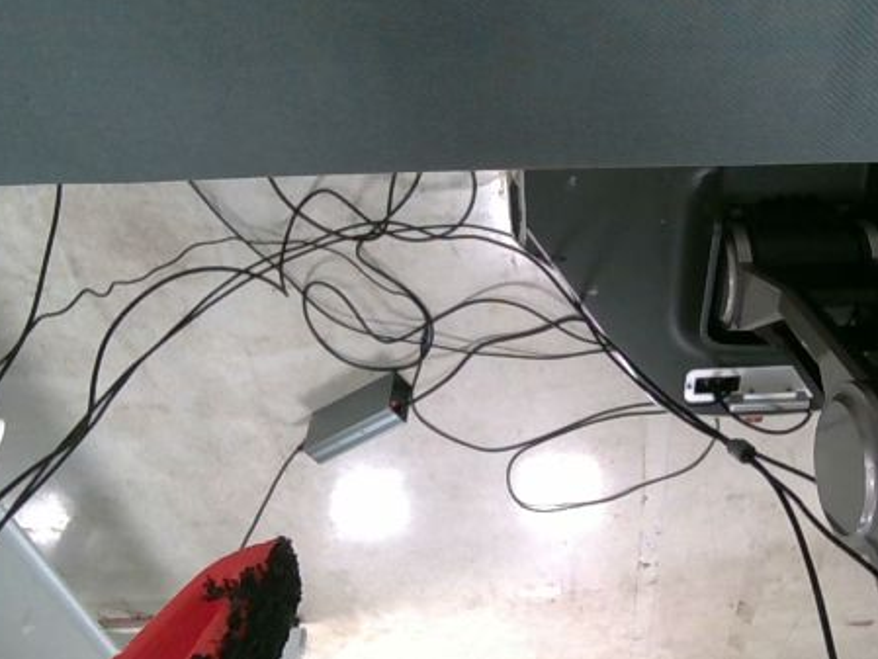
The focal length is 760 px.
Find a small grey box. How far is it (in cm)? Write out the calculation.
Location: (356, 421)
Endpoints: (302, 446), (411, 389)
Size in pixels = √((411 - 302)² + (446 - 389)²) = 123 px
Physical size ≈ 22.9 cm
Distance from the camera = focal length · physical size / size in pixels = 760 · 22.9 / 123 = 141.5 cm
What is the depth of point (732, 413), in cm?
102.3
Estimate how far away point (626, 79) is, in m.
0.175
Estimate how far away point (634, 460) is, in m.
1.569
